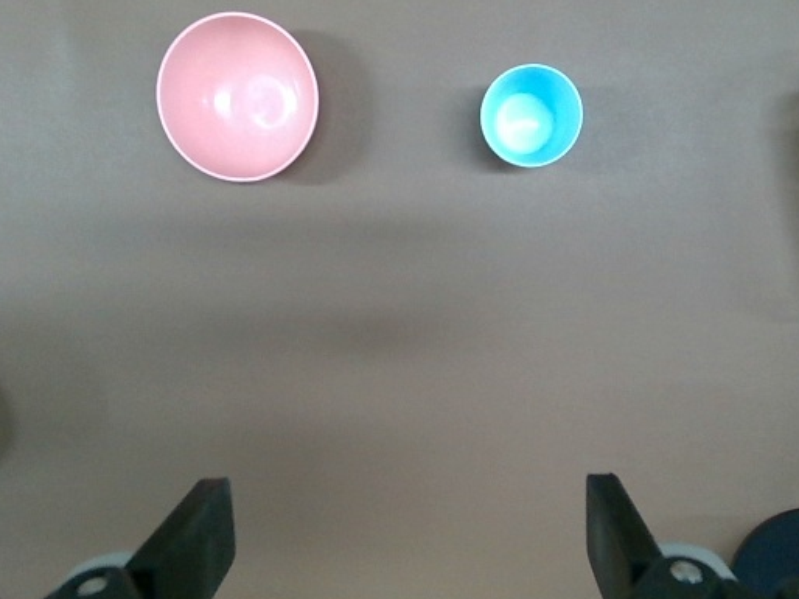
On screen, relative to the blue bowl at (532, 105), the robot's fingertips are lower.
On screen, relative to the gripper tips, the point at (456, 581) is lower.
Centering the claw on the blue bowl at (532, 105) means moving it 0.085 m to the right and 0.155 m up.
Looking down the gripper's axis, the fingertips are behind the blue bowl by 0.383 m.
